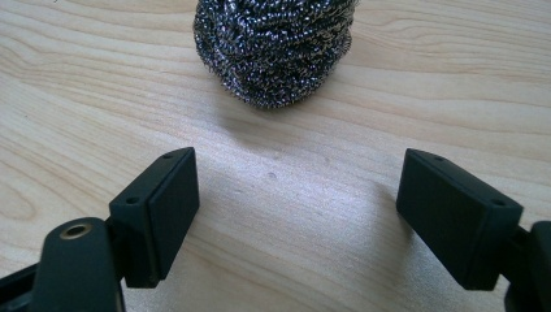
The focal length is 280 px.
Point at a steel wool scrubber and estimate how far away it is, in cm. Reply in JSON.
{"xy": [272, 42], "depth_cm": 9.2}
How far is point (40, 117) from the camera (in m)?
0.12
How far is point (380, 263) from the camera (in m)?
0.10
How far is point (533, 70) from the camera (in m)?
0.14
